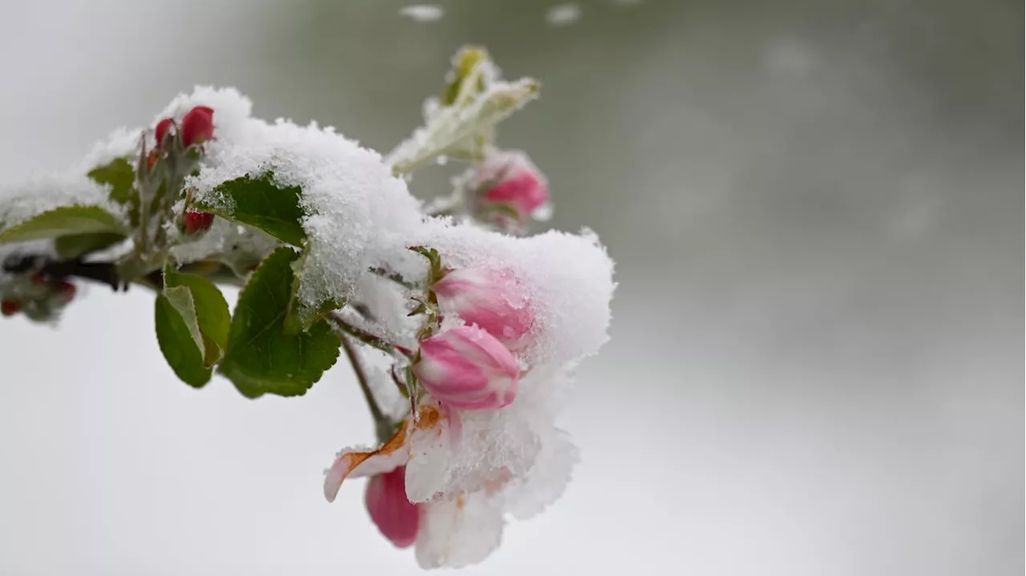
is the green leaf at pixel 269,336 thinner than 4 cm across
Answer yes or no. Yes.
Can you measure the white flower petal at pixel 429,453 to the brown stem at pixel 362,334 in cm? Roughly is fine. 2 cm.
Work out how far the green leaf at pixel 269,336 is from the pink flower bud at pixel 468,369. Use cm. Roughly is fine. 3 cm.
